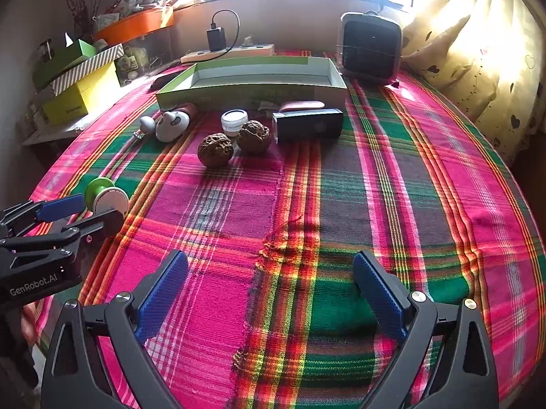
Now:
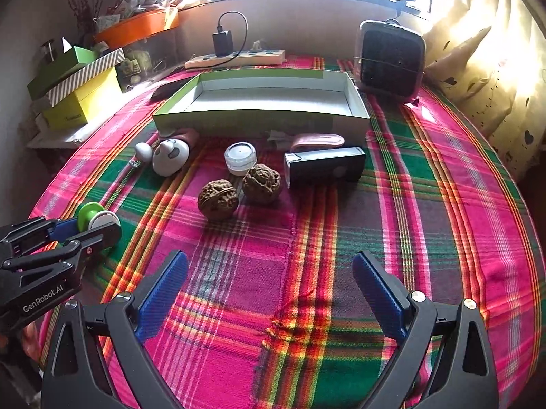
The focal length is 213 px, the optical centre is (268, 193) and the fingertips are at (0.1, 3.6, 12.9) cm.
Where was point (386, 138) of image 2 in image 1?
[365, 109]
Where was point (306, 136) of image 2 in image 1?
[291, 102]
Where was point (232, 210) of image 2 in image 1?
[228, 158]
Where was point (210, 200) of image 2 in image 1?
[209, 147]
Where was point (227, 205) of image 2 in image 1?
[224, 151]
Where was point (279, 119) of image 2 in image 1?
[268, 91]
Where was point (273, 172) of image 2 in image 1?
[262, 125]
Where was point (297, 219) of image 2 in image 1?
[285, 165]
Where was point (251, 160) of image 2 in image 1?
[244, 121]
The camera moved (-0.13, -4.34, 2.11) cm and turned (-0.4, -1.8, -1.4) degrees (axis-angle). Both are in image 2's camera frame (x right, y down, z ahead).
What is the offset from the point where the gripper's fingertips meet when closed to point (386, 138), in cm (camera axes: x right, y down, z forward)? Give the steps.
Match in image 1: (365, 109)
Lens distortion: too large to triangulate
Depth by eye ≈ 21.7 cm
Right of the camera ≈ 13.9 cm
Down from the camera ≈ -6.5 cm
From the fingertips = (right, down, depth) − fingertips = (13.9, -6.5, 21.7) − (0.1, 3.6, 12.9) = (13.8, -10.1, 8.8) cm
If I closed now, would that point be between the fingertips? no
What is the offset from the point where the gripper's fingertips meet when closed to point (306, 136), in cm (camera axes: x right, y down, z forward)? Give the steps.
Match in image 1: (291, 102)
Lens distortion: too large to triangulate
Depth by eye ≈ 18.2 cm
Right of the camera ≈ 3.3 cm
Down from the camera ≈ -5.1 cm
From the fingertips = (right, down, depth) − fingertips = (3.3, -5.1, 18.2) − (0.1, 3.6, 12.9) = (3.2, -8.7, 5.3) cm
If I closed now, would that point be between the fingertips? no
